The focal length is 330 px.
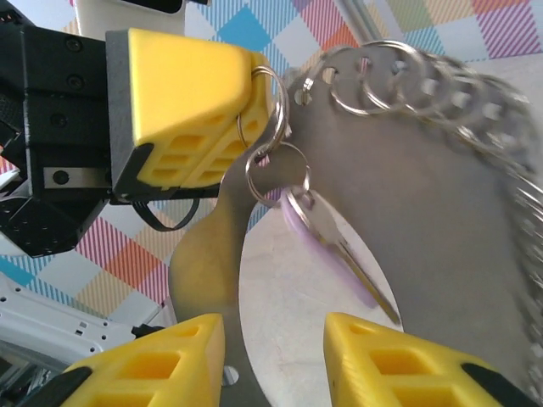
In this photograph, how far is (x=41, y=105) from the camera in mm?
128

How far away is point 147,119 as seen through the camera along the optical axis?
9.3cm

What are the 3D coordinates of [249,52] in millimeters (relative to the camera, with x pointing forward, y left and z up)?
(90, 5, 41)

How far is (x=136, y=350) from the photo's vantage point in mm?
71

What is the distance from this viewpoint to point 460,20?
24.04 inches

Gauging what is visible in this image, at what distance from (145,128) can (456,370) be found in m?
0.092

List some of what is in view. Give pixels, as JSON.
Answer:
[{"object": "keys", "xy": [335, 241]}, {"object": "keyring", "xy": [307, 201]}]

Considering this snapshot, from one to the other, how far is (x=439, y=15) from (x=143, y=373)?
77.8cm

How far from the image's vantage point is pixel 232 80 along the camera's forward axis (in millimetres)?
89

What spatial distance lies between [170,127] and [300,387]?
408mm

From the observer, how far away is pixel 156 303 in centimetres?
78.2

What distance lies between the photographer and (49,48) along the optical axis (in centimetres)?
12.6

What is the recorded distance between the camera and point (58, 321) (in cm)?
40.0

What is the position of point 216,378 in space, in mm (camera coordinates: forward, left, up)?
(85, 13, -45)

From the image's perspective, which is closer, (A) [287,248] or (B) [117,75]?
(B) [117,75]

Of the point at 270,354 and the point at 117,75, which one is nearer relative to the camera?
the point at 117,75

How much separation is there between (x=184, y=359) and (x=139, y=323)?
80.2 cm

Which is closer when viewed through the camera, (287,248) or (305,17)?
(287,248)
